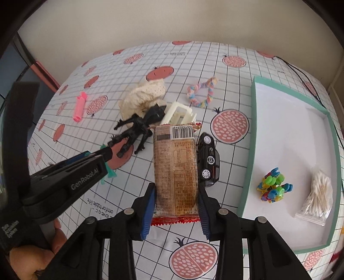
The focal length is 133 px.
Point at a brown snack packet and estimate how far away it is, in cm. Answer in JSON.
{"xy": [176, 168], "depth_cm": 11.0}
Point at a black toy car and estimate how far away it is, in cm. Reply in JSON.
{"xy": [208, 159], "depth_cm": 15.5}
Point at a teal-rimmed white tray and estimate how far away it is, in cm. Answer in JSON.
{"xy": [250, 137], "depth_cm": 18.4}
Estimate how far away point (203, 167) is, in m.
0.15
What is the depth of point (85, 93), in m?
0.31
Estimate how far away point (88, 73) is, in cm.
41.5
